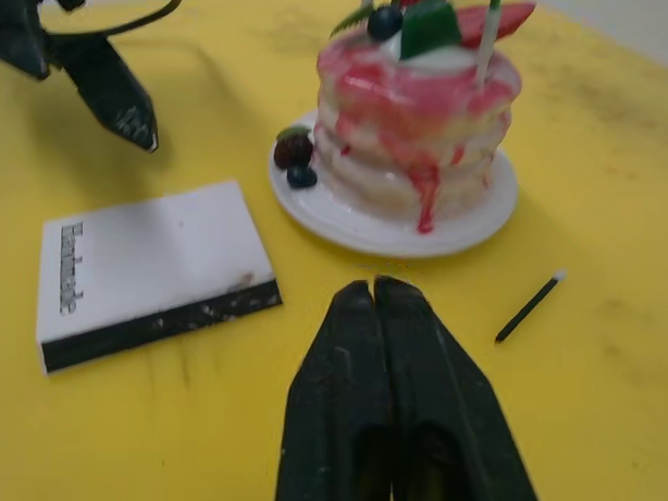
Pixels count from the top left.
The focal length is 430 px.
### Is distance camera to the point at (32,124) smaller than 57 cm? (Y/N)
Y

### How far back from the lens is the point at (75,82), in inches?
roughly 8.3 in

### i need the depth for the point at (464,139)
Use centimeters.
roughly 15.8 cm

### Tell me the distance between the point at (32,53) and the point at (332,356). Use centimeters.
roughly 14.5 cm

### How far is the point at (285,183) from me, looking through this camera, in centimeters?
roughly 19.8 cm

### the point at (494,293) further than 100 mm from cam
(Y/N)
Y

